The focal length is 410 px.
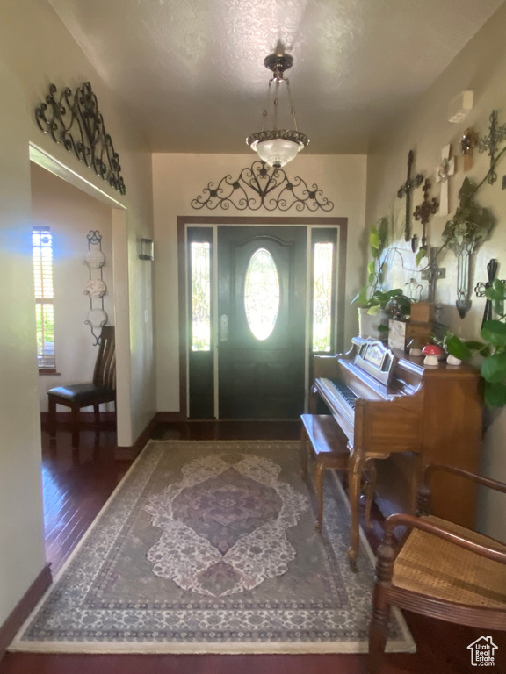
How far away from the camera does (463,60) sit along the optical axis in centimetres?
234

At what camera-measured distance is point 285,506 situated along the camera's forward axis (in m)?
2.77

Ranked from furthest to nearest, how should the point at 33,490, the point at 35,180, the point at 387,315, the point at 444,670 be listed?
the point at 35,180, the point at 387,315, the point at 33,490, the point at 444,670

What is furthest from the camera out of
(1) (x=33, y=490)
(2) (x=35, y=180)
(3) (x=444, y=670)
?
(2) (x=35, y=180)

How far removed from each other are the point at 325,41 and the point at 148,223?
236cm

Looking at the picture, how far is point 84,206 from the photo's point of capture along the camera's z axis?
4199 millimetres

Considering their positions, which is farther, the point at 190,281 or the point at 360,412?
the point at 190,281

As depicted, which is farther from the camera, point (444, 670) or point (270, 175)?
point (270, 175)

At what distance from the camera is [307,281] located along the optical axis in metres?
4.36

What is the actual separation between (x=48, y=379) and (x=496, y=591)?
4270mm

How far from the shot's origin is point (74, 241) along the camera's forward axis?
425 cm

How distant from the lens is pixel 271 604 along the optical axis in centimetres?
192

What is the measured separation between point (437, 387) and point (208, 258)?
293cm

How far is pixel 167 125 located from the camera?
3.45 meters

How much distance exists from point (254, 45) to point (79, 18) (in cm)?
92

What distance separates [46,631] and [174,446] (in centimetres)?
208

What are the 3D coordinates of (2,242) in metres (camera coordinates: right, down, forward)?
(-0.99, -0.37, 1.63)

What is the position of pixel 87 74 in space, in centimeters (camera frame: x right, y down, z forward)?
(-99, -158, 248)

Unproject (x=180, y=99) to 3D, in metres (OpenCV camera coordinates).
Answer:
(-0.52, -1.72, 2.99)

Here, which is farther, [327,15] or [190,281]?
[190,281]

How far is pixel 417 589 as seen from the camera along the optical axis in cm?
146

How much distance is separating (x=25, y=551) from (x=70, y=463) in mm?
1709

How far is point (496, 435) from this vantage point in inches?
80.4
